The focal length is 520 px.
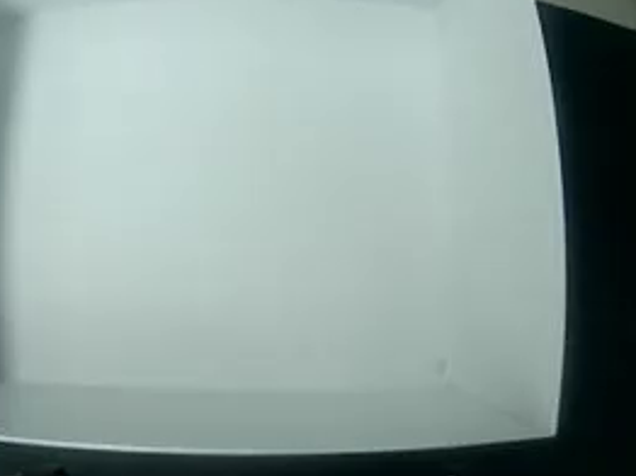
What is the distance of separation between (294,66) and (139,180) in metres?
0.137

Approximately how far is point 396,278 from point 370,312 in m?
0.030

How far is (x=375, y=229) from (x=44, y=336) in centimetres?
24.3

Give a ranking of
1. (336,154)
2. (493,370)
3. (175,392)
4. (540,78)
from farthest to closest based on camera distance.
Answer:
(336,154), (175,392), (493,370), (540,78)

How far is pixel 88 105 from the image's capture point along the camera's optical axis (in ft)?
1.107

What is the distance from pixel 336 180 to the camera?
353 millimetres

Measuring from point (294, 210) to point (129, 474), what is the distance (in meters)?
0.219

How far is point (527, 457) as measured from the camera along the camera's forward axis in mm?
352

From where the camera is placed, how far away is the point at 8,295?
316mm

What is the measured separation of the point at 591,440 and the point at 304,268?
11.00 inches

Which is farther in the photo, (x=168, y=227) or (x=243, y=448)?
(x=168, y=227)

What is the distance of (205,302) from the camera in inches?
13.14

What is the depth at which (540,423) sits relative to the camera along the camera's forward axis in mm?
221

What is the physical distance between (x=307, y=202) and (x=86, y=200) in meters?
0.153

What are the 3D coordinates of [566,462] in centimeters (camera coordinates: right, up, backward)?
(21.0, -17.4, -35.6)

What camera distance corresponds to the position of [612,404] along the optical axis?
0.366 m

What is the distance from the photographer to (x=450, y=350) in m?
0.351

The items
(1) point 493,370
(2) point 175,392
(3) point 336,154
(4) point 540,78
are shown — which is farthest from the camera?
(3) point 336,154

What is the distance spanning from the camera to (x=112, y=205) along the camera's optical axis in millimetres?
332

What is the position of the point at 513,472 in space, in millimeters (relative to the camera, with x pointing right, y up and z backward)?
(157, -176, -349)

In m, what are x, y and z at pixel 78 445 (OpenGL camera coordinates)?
(-0.100, -0.086, -0.186)

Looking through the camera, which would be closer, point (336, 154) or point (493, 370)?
point (493, 370)

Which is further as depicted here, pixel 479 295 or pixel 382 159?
pixel 382 159
